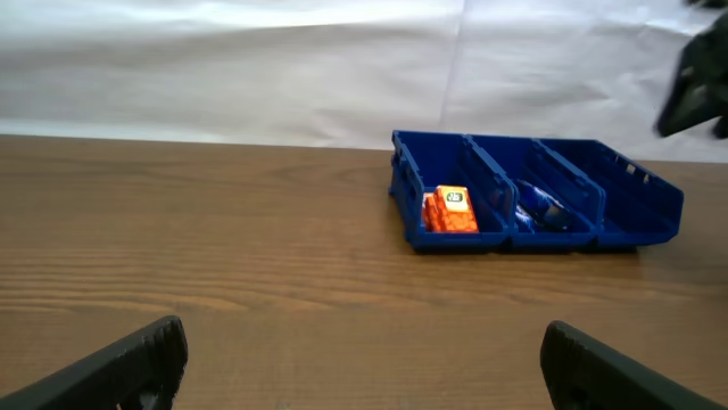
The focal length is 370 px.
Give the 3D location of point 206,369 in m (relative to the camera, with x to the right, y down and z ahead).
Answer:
(-0.108, 0.118, 0.265)

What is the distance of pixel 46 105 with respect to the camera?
21.11 inches

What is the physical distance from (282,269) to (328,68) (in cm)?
32.4

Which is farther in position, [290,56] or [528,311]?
[290,56]

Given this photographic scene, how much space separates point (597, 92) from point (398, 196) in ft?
1.359

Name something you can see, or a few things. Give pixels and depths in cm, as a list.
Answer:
- tray [651,211]: 42.1 cm
- orange candy [449,207]: 39.8 cm

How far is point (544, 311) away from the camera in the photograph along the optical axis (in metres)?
0.340

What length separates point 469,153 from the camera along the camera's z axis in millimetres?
458

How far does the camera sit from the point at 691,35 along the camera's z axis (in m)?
0.568

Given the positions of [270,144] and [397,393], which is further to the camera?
[270,144]

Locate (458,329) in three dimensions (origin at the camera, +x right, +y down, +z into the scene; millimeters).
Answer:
(88, 105, 314)

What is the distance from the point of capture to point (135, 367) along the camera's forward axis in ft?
0.266

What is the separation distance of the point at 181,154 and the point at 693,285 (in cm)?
65.8

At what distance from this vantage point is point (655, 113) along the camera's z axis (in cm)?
63.2

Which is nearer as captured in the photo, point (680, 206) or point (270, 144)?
point (680, 206)

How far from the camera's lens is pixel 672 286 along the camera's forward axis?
386 mm

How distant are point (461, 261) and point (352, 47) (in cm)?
34.1

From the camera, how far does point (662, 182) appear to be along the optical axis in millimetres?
410
